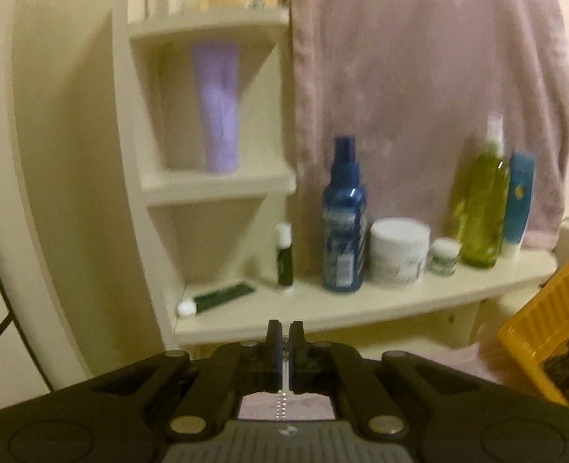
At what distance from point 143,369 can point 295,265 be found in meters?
0.285

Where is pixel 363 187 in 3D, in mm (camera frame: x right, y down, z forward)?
(72, -41, 302)

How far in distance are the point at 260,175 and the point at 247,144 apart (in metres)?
0.081

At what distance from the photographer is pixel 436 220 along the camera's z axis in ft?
1.190

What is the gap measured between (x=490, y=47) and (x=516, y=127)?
0.107m

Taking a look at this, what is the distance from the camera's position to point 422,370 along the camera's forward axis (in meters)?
0.079

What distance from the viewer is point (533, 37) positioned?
11.33 inches

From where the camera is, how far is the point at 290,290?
1.089 ft

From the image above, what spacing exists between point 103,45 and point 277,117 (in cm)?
20.3

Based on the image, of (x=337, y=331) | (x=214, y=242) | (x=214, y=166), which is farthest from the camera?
(x=337, y=331)

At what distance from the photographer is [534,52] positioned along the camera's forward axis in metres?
0.294

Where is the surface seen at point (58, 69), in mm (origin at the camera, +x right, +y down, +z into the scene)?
(-243, -176, 269)

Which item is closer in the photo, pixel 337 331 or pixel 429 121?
pixel 429 121

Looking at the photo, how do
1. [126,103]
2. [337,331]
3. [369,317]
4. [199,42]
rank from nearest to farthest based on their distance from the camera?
[126,103] < [199,42] < [369,317] < [337,331]

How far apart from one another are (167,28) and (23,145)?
0.241m

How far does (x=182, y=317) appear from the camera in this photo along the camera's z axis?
0.294m

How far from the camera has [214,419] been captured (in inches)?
2.34

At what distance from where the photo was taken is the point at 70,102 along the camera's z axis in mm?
284

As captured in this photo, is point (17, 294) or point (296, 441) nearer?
point (296, 441)

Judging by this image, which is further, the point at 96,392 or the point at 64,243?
the point at 64,243

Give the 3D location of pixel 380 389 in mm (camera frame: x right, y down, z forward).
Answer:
(23, 37, 71)

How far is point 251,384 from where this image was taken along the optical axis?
0.091 m

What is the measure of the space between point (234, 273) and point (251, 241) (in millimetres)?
42
